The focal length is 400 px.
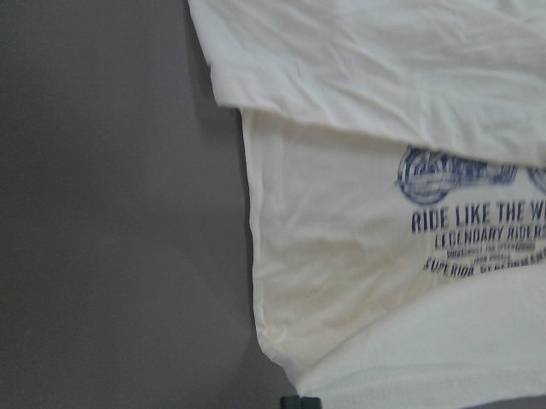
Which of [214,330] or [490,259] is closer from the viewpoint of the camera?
[214,330]

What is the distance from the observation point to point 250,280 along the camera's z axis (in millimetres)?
310

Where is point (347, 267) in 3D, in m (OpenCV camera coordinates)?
(0.060, 0.050, 0.323)

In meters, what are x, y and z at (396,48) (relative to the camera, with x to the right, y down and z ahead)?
(0.098, -0.127, 0.318)

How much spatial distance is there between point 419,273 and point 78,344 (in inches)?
10.77

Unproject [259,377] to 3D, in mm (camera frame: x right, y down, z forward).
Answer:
(-11, 136, 315)

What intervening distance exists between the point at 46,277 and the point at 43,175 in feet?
0.242

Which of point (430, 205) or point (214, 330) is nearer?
point (214, 330)

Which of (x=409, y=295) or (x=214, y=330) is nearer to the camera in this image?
(x=214, y=330)

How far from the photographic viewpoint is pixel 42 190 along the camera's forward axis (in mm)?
283

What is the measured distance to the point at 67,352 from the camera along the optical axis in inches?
11.42

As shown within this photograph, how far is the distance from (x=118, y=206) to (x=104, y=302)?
0.071 meters

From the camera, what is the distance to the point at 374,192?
323 mm

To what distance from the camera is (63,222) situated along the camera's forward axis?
286 mm

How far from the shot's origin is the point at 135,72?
0.289 metres

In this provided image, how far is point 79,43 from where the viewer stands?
0.282 m

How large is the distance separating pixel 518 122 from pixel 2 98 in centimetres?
40.5

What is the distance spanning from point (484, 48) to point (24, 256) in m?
0.395

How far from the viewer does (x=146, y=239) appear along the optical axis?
0.296 metres

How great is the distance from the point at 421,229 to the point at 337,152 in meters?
0.097

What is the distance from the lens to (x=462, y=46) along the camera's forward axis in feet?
1.075
